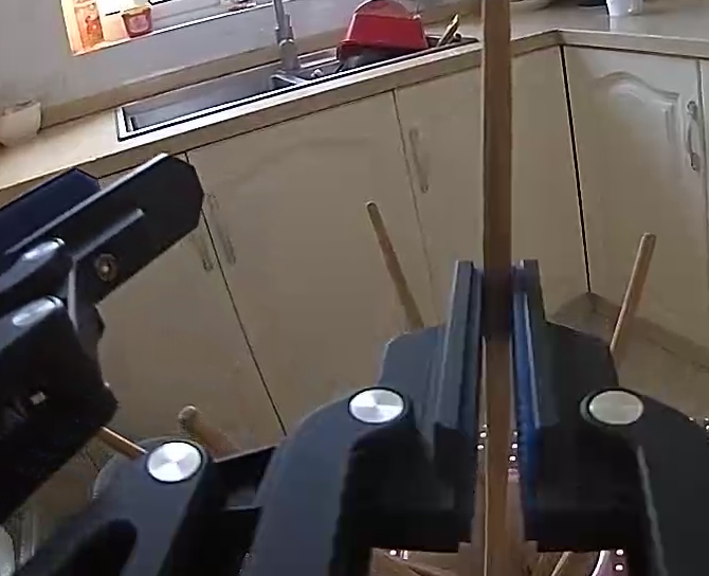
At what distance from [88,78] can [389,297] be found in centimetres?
93.4

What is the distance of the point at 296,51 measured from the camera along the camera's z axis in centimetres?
155.6

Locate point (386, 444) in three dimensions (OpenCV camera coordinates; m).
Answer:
(0.003, 0.020, 0.082)

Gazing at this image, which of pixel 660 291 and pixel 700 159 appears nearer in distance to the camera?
pixel 700 159

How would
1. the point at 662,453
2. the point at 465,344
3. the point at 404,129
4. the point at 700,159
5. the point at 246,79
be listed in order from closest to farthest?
the point at 662,453
the point at 465,344
the point at 700,159
the point at 404,129
the point at 246,79

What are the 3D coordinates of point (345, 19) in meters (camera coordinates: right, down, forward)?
(-0.041, -0.747, 1.733)

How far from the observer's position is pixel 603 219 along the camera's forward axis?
1484mm

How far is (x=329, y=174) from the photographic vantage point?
1259 mm

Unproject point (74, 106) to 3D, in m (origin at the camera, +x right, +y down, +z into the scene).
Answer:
(-0.734, -0.410, 1.524)

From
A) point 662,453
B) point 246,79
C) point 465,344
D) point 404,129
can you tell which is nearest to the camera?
point 662,453

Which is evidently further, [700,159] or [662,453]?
[700,159]

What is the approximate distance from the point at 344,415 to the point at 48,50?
167.5 cm

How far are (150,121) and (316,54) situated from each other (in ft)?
1.84

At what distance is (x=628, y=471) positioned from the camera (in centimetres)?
7.3

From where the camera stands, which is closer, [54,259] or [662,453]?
[662,453]

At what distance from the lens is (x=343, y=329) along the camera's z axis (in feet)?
4.61

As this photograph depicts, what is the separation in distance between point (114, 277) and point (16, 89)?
1.62 meters

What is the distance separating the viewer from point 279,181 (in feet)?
4.03

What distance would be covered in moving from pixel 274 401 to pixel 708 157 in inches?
40.33

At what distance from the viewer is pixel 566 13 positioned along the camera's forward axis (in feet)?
4.98

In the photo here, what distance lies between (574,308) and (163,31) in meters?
1.30

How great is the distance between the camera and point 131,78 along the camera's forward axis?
157.4 cm

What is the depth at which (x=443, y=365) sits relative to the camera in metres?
0.09
